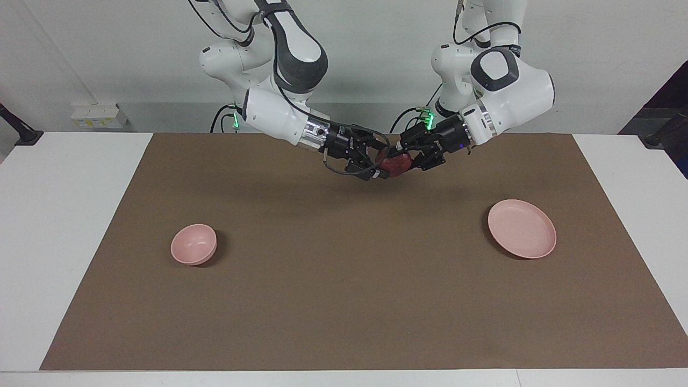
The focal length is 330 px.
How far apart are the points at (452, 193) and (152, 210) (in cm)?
95.5
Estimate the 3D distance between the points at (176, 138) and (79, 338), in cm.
68.7
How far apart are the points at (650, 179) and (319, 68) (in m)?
1.23
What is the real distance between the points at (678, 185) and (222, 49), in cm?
160.7
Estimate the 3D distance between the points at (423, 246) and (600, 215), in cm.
58.7
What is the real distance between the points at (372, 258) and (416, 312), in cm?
18.6
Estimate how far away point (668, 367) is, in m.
0.79
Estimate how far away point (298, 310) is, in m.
0.85
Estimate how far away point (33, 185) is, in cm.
107.7
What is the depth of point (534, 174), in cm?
113.2
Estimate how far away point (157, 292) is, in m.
0.88
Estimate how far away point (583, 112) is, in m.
2.01
